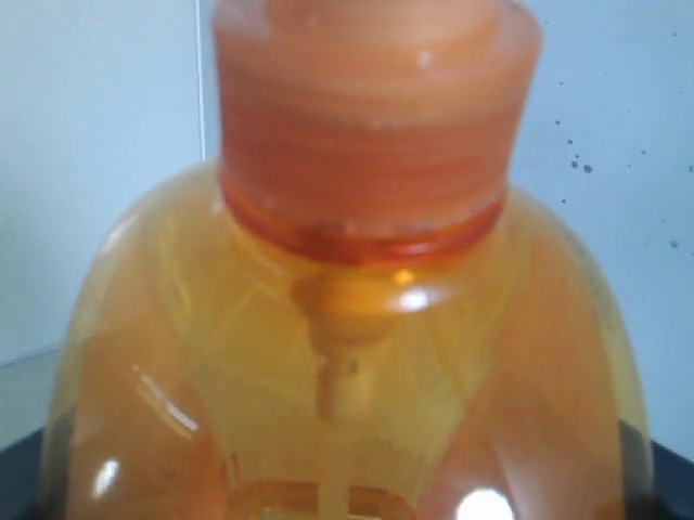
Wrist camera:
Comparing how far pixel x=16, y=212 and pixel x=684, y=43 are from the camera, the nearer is pixel x=684, y=43.
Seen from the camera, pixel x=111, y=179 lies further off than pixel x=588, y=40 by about 12.8 in.
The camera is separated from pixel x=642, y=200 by 13.6 in.
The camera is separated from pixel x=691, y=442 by 13.8 in.
